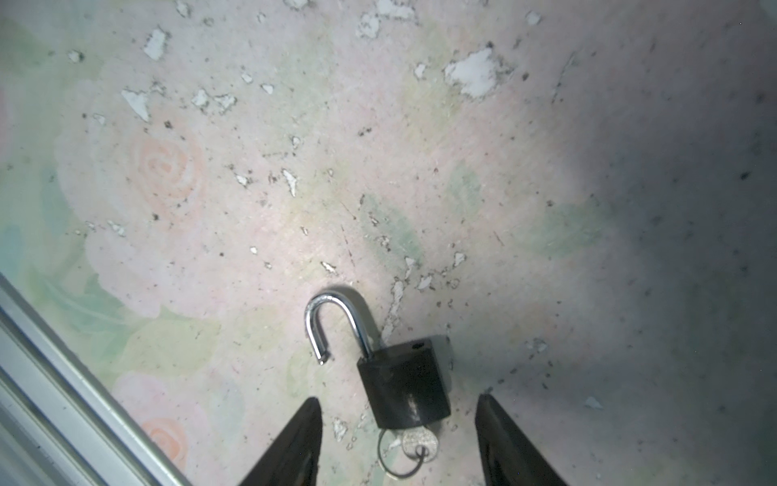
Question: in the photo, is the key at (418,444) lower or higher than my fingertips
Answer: lower

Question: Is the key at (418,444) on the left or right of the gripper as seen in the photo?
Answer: right

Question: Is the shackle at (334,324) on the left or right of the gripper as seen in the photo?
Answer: left

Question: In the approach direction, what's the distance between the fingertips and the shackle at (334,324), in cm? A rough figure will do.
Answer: 3 cm

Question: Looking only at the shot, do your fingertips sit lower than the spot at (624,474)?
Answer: no

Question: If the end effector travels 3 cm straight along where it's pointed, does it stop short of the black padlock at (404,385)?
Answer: no

